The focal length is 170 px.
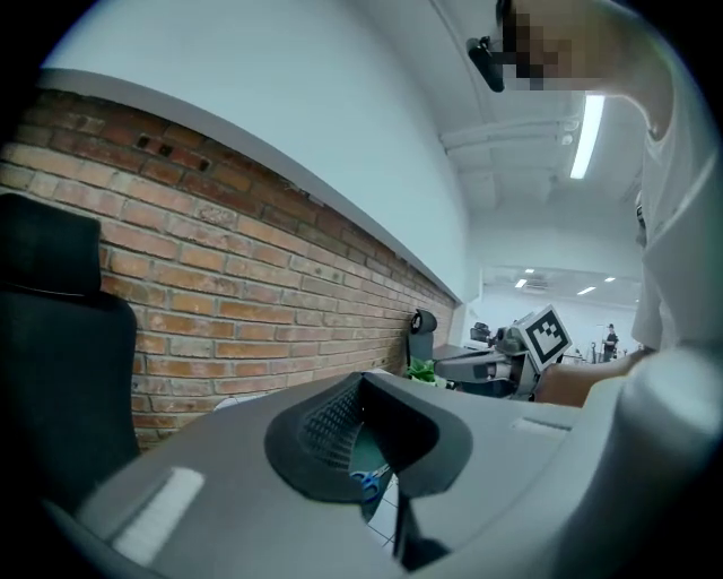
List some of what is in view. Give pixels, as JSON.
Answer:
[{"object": "scissors", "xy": [368, 484]}]

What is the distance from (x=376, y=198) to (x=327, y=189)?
0.736 ft

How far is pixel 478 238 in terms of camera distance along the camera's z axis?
8.329 ft

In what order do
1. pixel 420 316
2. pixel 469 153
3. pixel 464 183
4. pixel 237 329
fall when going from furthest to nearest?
pixel 464 183, pixel 469 153, pixel 420 316, pixel 237 329

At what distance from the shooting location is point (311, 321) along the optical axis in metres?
0.60

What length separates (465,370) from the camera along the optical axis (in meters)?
0.19

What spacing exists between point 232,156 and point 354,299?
683 millimetres

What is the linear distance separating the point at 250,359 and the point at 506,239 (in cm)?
343.7

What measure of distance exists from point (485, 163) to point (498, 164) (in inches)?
7.61

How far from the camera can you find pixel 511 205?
2.24 metres

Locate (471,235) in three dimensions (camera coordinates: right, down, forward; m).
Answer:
(1.939, -0.933, 2.612)

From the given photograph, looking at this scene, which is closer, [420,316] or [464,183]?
[420,316]

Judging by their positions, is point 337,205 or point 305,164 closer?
point 305,164

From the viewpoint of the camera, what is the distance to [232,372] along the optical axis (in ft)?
1.31

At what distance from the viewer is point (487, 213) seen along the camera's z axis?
2487 millimetres

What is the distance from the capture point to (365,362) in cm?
87.4

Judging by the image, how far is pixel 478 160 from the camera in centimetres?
163.0

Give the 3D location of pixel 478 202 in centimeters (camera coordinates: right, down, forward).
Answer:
(203.1, -148.9, 242.4)
